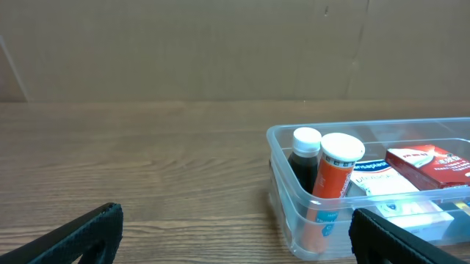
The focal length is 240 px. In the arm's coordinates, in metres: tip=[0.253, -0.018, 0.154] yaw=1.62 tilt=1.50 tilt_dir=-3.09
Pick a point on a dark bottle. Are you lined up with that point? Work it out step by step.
Dark bottle: pixel (302, 163)
Spot straight below the gripper: below the image
Gap right in the image: about 0.074 m
Gap up in the image: about 0.139 m
Image right, in the arm's axes = (cos(yaw), sin(yaw)) = (cos(1.62), sin(1.62)) = (-0.049, 0.999)
Image up, in the arm's axes = (-sin(yaw), cos(yaw)) = (-0.999, -0.049)
Move = gap right * image right + gap up * image up = 0.074 * (-0.049, 0.999) + 0.139 * (-0.999, -0.049) = (-0.142, 0.067) m
Target = tip + move = (0.253, -0.018) + (-0.142, 0.067) = (0.111, 0.049) m
Distance to move = sqrt((-0.142)^2 + 0.067^2) = 0.157 m
Lined up (within 0.02 m)? 0.157 >= 0.02, so no
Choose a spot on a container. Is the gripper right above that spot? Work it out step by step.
Container: pixel (278, 149)
Spot straight below the gripper: below the image
Gap right in the image: about 0.048 m
Gap up in the image: about 0.147 m
Image right, in the arm's axes = (cos(yaw), sin(yaw)) = (cos(1.62), sin(1.62)) = (-0.049, 0.999)
Image up, in the arm's axes = (-sin(yaw), cos(yaw)) = (-0.999, -0.049)
Move = gap right * image right + gap up * image up = 0.048 * (-0.049, 0.999) + 0.147 * (-0.999, -0.049) = (-0.149, 0.041) m
Target = tip + move = (0.253, -0.018) + (-0.149, 0.041) = (0.104, 0.023) m
Distance to move = sqrt((-0.149)^2 + 0.041^2) = 0.155 m
Lined up (within 0.02 m)? 0.155 >= 0.02, so no
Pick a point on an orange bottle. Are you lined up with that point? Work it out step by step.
Orange bottle: pixel (335, 182)
Spot straight below the gripper: below the image
Gap right in the image: about 0.085 m
Gap up in the image: about 0.086 m
Image right, in the arm's axes = (cos(yaw), sin(yaw)) = (cos(1.62), sin(1.62)) = (-0.049, 0.999)
Image up, in the arm's axes = (-sin(yaw), cos(yaw)) = (-0.999, -0.049)
Move = gap right * image right + gap up * image up = 0.085 * (-0.049, 0.999) + 0.086 * (-0.999, -0.049) = (-0.090, 0.081) m
Target = tip + move = (0.253, -0.018) + (-0.090, 0.081) = (0.163, 0.063) m
Distance to move = sqrt((-0.090)^2 + 0.081^2) = 0.121 m
Lined up (within 0.02 m)? 0.121 >= 0.02, so no
